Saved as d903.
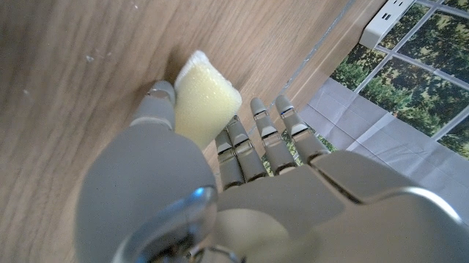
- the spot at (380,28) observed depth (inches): 16
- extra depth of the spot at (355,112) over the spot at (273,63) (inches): 10
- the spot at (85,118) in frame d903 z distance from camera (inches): 4
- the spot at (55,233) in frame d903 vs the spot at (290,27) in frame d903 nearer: spot at (55,233) in frame d903
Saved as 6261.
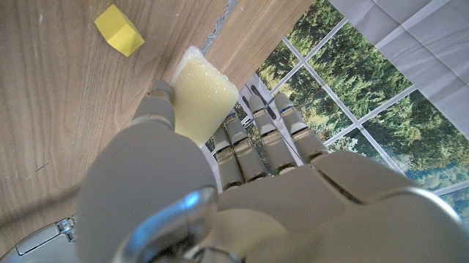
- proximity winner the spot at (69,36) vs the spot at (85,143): spot at (69,36)
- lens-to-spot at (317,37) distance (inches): 16
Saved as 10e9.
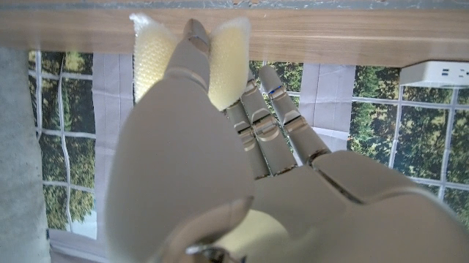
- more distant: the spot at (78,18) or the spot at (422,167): spot at (422,167)
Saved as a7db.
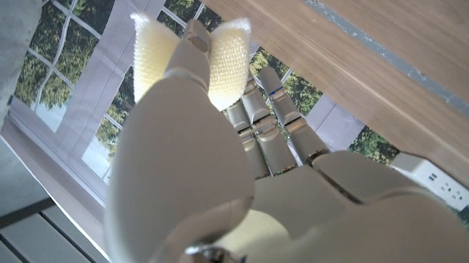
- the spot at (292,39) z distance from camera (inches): 13
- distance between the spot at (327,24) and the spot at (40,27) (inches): 37
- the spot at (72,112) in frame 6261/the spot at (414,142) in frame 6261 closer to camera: spot at (72,112) in frame 6261
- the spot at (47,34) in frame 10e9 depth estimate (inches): 18
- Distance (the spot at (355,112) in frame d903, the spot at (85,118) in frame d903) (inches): 24
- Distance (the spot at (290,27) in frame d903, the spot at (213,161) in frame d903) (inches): 9
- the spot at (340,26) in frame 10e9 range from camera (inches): 11
